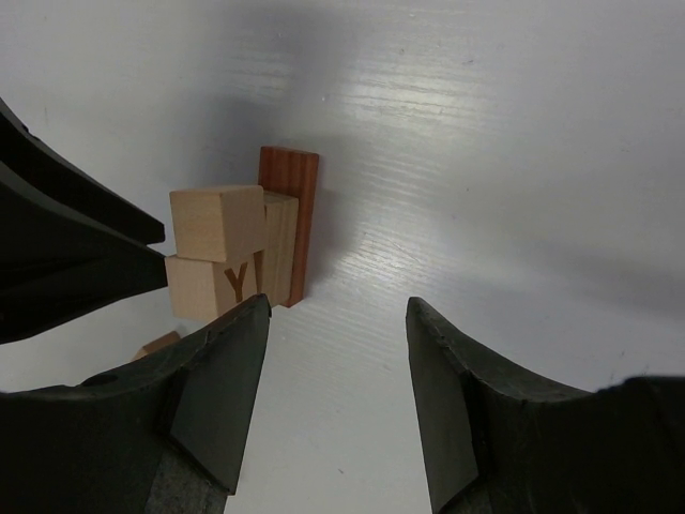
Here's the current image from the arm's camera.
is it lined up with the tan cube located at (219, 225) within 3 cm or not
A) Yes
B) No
B

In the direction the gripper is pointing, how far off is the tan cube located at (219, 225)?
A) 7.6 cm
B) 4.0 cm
B

